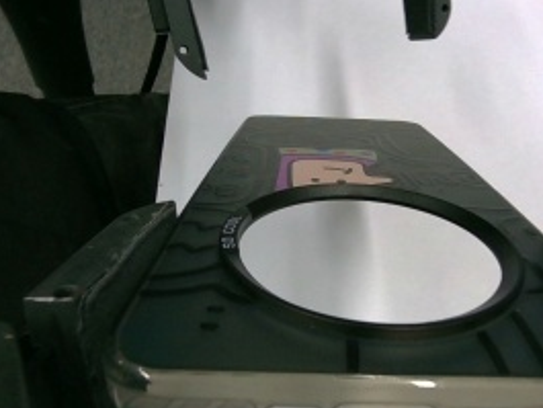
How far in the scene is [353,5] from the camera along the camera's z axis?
31.8cm

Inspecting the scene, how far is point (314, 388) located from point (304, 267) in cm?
17.1

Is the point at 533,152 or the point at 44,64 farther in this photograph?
the point at 44,64

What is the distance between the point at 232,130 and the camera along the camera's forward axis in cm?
26.8

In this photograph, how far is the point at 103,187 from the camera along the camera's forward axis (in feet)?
1.19

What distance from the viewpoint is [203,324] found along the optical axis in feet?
0.23

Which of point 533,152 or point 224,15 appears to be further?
point 224,15

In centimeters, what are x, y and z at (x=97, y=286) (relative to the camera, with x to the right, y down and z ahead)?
(-2.4, 1.2, 6.7)

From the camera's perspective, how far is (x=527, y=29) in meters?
0.31

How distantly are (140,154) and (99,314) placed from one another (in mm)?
354

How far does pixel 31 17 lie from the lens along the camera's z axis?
45.0 centimetres

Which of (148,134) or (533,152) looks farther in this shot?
(148,134)

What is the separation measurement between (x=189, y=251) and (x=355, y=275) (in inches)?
6.06

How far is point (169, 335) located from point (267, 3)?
0.30 metres

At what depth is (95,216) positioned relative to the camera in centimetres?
33.4

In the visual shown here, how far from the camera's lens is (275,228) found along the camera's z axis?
0.24 meters

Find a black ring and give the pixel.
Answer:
(371,267)

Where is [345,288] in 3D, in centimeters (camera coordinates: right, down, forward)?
(3.8, 4.3, 22.4)
